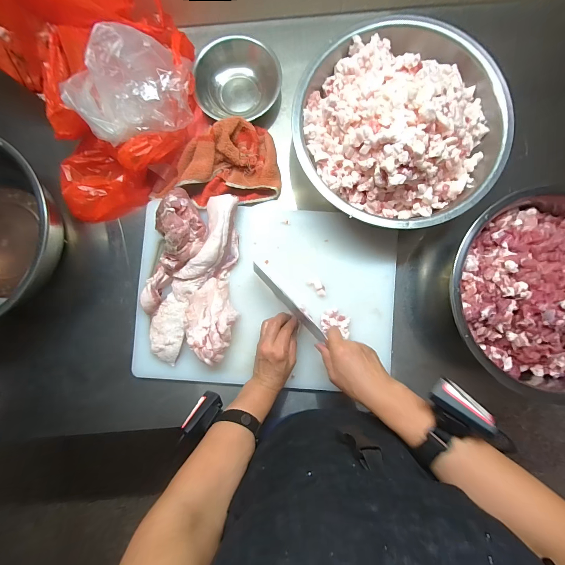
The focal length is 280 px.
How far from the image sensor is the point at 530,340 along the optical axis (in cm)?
44.2

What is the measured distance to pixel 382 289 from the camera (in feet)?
1.697

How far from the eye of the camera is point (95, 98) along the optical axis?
41.5cm

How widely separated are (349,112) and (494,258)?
329 mm

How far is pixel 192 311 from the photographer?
1.614ft

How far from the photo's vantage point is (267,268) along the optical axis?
524mm

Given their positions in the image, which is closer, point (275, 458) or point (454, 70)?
point (275, 458)

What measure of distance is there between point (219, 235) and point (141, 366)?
0.911 ft

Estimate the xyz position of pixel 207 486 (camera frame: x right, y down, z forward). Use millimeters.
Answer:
(-88, 240, 326)

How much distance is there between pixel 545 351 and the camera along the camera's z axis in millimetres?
439

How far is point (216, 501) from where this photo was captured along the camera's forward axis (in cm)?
31.7

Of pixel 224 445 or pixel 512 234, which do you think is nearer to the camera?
pixel 224 445

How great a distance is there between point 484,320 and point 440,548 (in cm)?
36.3

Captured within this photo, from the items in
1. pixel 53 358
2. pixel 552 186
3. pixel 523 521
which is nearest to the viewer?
pixel 523 521

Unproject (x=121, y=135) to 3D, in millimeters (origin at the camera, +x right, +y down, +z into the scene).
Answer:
(-255, -232, 437)

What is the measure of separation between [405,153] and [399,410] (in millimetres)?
353

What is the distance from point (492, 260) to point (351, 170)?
0.889 ft

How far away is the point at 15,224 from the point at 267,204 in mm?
502

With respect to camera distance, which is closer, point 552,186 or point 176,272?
point 176,272

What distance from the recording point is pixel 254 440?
39.9cm

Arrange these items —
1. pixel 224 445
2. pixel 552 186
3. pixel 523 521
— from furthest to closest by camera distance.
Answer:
pixel 552 186 → pixel 224 445 → pixel 523 521

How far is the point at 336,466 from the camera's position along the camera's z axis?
12.00 inches

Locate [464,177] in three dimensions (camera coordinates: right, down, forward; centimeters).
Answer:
(30.6, -17.6, 46.4)
